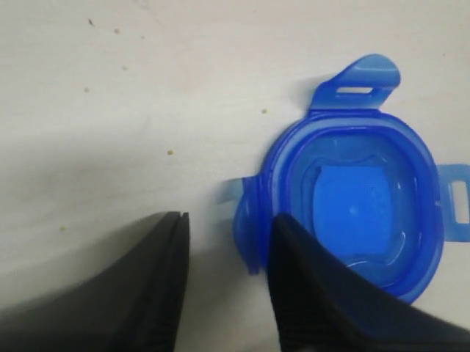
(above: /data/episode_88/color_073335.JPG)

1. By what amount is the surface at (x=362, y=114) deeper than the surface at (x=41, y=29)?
0.023 metres
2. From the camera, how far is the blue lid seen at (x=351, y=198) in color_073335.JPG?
0.143 metres
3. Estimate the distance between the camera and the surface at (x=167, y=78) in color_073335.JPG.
0.135 metres
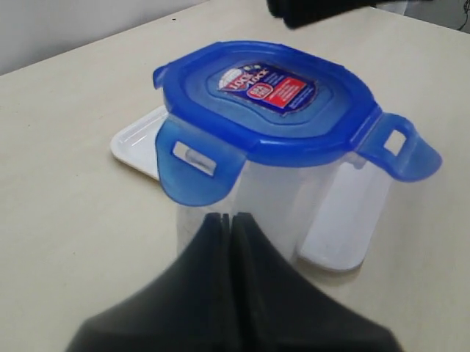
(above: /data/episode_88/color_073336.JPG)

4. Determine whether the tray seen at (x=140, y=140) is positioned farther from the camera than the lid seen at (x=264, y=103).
Yes
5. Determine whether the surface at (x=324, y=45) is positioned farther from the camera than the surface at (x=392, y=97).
Yes
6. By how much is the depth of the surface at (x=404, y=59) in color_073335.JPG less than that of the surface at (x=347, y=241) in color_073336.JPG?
0.137 metres
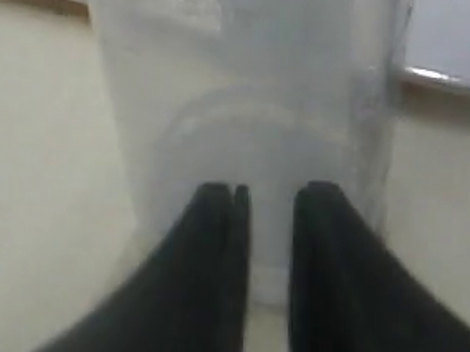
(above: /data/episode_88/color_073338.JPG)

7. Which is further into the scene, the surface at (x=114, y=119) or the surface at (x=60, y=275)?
The surface at (x=114, y=119)
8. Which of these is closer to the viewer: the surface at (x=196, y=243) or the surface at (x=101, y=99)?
The surface at (x=196, y=243)
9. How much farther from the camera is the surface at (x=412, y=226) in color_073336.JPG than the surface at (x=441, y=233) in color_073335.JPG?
0.178 metres
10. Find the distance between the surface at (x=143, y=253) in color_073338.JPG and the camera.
0.214 metres
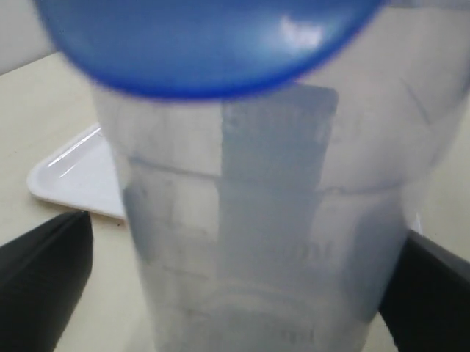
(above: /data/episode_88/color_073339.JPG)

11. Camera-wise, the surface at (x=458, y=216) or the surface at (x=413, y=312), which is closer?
The surface at (x=413, y=312)
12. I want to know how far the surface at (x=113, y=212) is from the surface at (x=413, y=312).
0.183 metres
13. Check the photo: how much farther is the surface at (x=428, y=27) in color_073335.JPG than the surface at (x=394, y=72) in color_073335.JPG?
0.040 metres
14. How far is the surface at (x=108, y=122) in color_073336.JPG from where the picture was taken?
0.404 metres
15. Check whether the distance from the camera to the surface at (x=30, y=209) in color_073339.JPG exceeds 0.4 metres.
No
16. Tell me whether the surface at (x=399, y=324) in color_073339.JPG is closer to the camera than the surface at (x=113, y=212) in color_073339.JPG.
Yes
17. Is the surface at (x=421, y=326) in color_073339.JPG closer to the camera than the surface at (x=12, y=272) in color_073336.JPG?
Yes
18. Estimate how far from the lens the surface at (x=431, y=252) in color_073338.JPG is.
0.210 metres
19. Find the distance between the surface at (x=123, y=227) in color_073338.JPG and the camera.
0.220 metres
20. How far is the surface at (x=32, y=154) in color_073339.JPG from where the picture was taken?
0.300 metres
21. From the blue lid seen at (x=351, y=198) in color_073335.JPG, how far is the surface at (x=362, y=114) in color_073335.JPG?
0.034 metres
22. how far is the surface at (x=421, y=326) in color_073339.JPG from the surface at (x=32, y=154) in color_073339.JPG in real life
0.304 metres
